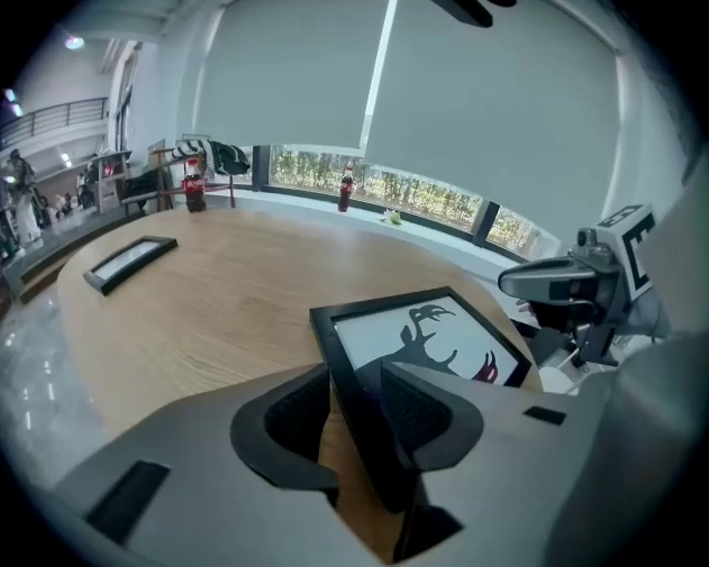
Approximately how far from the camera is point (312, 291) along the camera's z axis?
199 millimetres

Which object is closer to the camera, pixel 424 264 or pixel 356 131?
pixel 424 264

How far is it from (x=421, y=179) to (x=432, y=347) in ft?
3.92

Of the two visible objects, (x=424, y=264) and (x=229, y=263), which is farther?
(x=424, y=264)

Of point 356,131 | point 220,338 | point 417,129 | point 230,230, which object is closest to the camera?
point 220,338

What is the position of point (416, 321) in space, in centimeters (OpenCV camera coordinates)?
(5.7, 3.6, 15.1)

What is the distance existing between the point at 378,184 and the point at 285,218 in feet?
2.96

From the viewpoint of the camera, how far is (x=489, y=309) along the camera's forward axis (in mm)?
233

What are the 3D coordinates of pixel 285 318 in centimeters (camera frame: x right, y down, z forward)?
(-6.7, 3.4, 15.7)

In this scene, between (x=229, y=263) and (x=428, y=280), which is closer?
(x=229, y=263)

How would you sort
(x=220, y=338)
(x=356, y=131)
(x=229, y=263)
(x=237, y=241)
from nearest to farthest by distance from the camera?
1. (x=220, y=338)
2. (x=229, y=263)
3. (x=237, y=241)
4. (x=356, y=131)

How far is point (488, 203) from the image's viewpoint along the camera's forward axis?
851 mm

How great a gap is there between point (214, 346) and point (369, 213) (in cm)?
106.5

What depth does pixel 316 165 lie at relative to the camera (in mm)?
1125

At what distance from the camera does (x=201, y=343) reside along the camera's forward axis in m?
0.11

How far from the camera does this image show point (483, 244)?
97.9cm

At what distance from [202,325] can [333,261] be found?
19.5 cm

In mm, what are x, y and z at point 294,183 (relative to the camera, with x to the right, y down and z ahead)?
(-491, -825, 1238)

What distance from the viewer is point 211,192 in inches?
42.22

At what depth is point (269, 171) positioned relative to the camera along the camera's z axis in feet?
3.98

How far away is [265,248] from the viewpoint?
268mm

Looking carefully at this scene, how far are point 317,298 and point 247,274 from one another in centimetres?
10.3

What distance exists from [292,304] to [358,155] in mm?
1108
